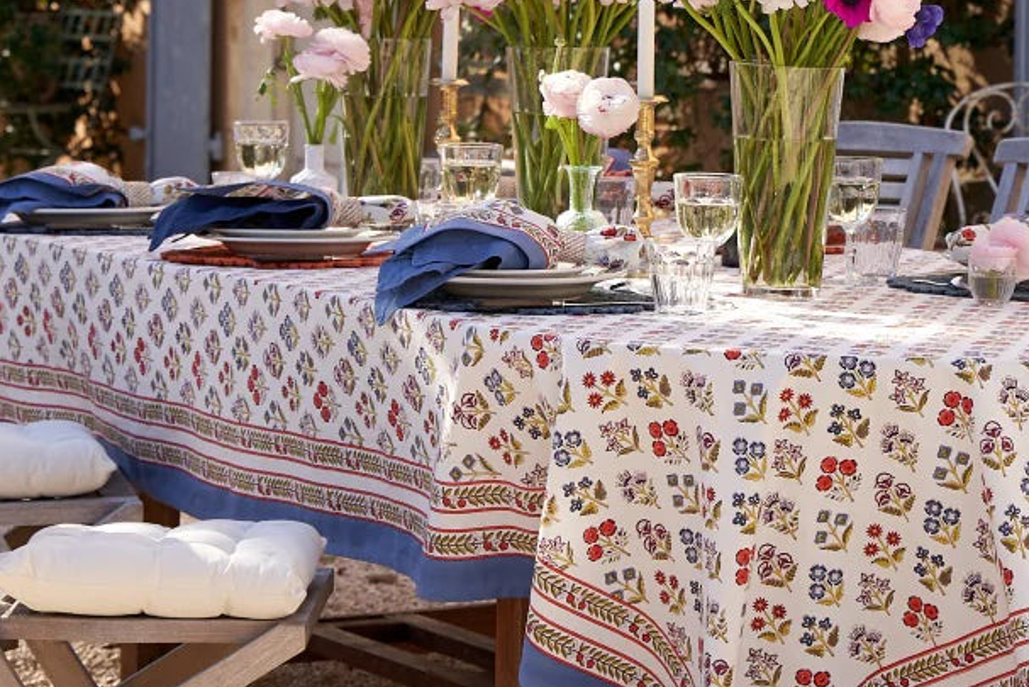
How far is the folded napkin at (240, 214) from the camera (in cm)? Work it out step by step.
Edge pixels: (154, 222), (332, 199)
Physical size ≈ 26.7 cm
Size in pixels = √((332 - 154)² + (222 - 199)²) = 179 px
Focal length ≈ 2660 px
Depth = focal length × physical size / size in pixels = 2660 × 26.7 / 179 = 396.8 cm
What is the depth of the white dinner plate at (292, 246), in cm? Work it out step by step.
Edge pixels: (213, 242), (393, 239)
Physical size ≈ 26.0 cm
Size in pixels = √((393 - 213)² + (242 - 239)²) = 180 px
Depth = focal length × physical size / size in pixels = 2660 × 26.0 / 180 = 384.2 cm
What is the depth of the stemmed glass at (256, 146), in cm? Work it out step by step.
Edge pixels: (261, 120), (261, 179)
Physical size ≈ 9.8 cm
Size in pixels = 179 - 120 = 59 px
Depth = focal length × physical size / size in pixels = 2660 × 9.8 / 59 = 441.8 cm
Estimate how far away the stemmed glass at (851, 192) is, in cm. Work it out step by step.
Edge pixels: (861, 156), (848, 236)
Physical size ≈ 11.1 cm
Size in pixels = √((861 - 848)² + (236 - 156)²) = 81 px
Depth = focal length × physical size / size in pixels = 2660 × 11.1 / 81 = 364.5 cm
